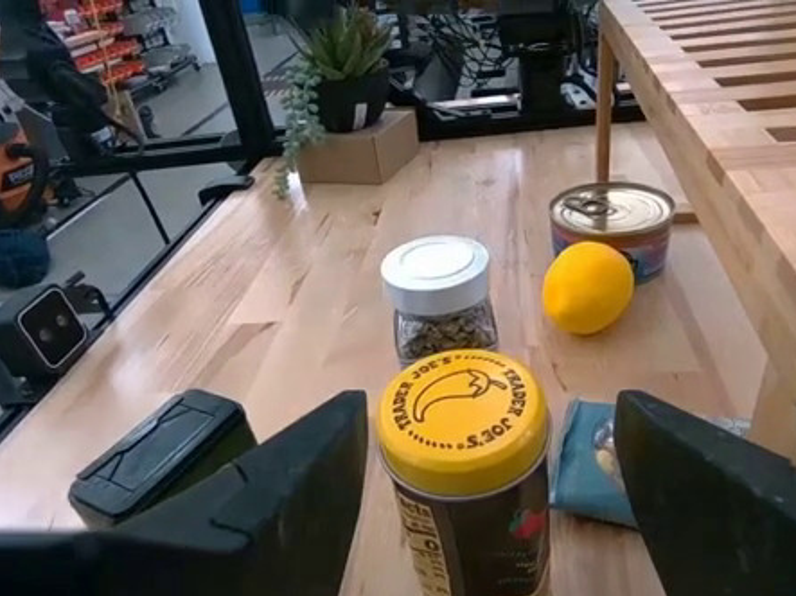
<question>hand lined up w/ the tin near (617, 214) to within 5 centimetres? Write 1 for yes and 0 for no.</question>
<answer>0</answer>
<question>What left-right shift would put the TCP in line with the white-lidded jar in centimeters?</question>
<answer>1.4 left</answer>
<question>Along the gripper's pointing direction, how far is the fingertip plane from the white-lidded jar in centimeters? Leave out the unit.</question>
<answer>13.0</answer>
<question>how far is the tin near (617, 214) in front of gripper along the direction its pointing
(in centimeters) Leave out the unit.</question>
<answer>30.2</answer>
